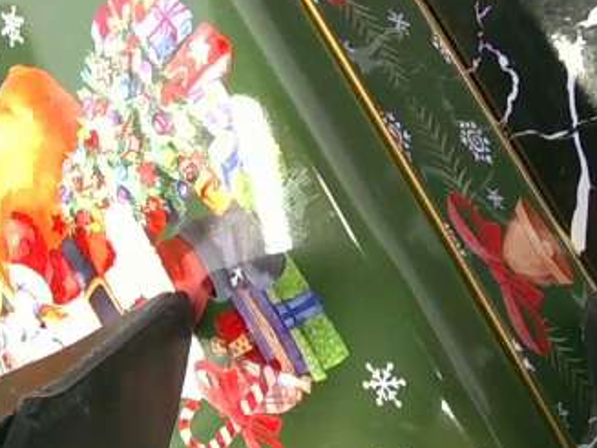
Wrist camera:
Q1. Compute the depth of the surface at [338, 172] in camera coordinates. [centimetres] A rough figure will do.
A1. It's about 12 centimetres away.

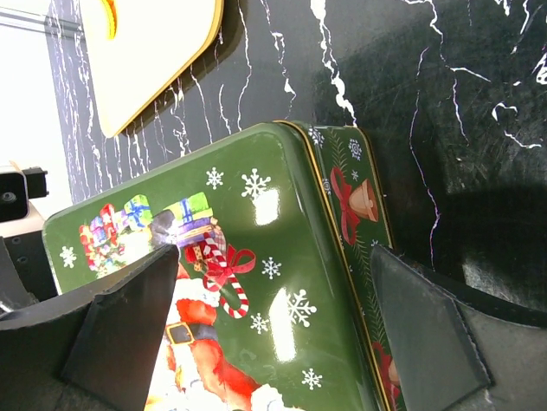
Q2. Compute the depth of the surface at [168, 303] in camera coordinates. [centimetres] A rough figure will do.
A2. It's about 14 centimetres away.

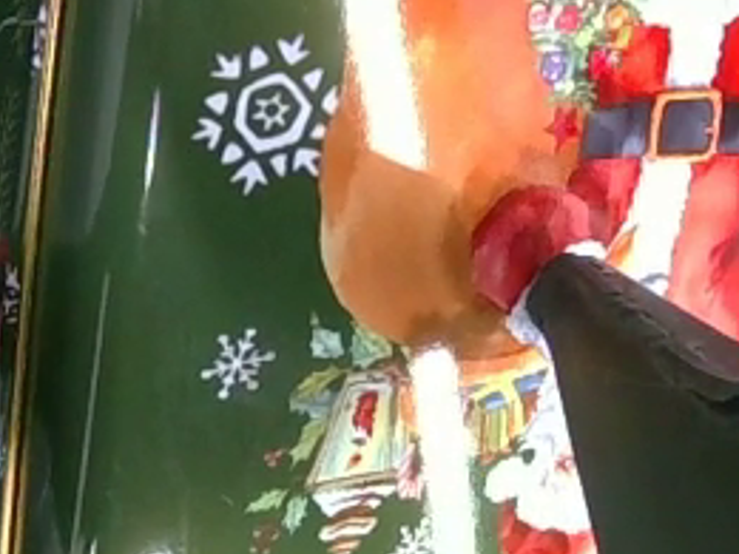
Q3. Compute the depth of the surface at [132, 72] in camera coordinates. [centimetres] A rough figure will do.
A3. It's about 11 centimetres away.

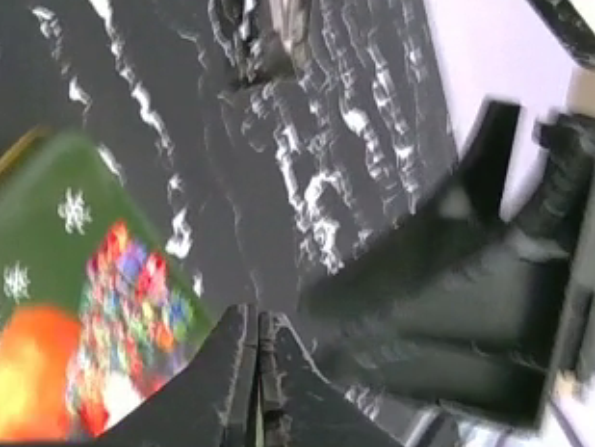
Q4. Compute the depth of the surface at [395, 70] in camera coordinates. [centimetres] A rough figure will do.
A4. It's about 61 centimetres away.

